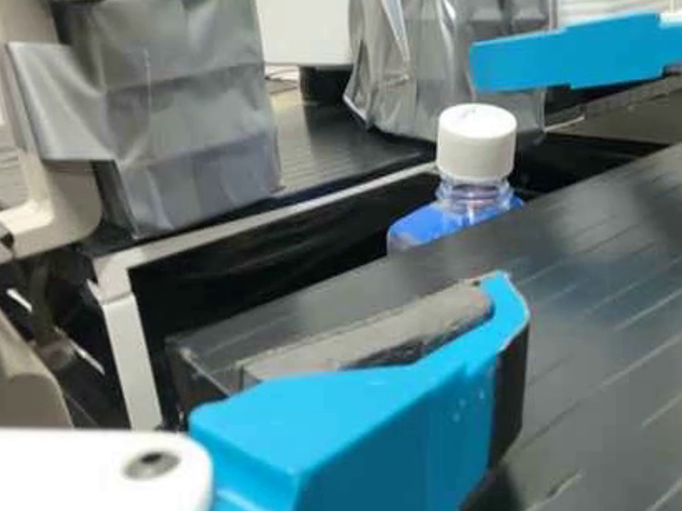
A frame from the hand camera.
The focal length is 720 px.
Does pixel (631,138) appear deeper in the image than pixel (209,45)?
Yes.
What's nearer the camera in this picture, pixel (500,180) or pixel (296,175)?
Pixel (500,180).
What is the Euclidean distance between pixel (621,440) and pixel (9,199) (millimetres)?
About 414 mm.
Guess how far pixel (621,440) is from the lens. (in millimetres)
About 174 mm.
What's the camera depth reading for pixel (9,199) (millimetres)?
About 476 mm.
